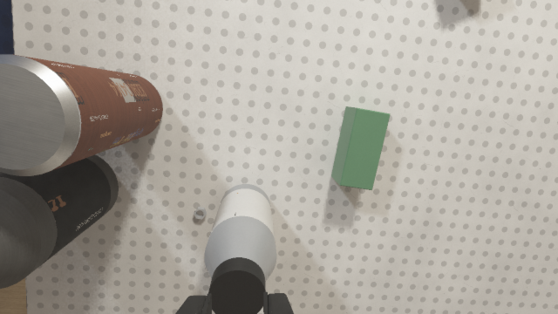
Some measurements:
Estimate the extra distance from the camera to the bottle at x=241, y=251 compared with the can at x=68, y=112. Measure in centimeters. A rough figure will do. Answer in JSON. Answer: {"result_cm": 4}
How far does the nut at x=200, y=216 lie from the point of view of this shot in centimeters? A rough figure will do. Answer in JSON. Answer: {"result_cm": 28}
What distance separates the box at x=359, y=147 from the camera in centimeters? A rough figure will do. Answer in JSON. Answer: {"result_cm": 25}
Give the depth of the point at x=200, y=30 relative to the camera. Measure in centimeters. A rough figure will do. Answer in JSON. Answer: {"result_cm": 26}
